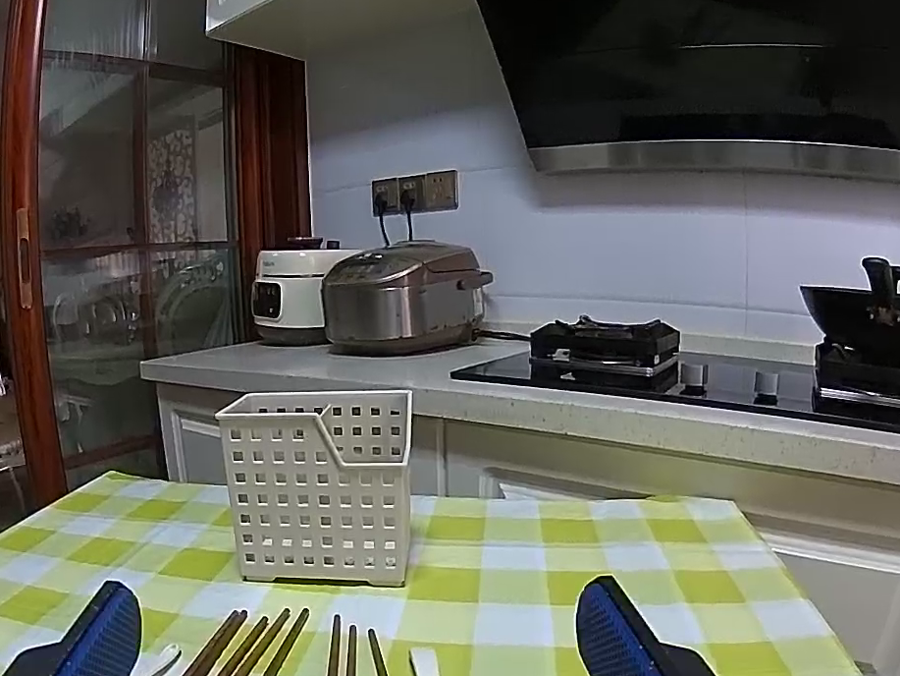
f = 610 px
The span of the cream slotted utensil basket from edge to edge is 14.7 centimetres.
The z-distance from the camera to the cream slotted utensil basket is 47.0 centimetres.
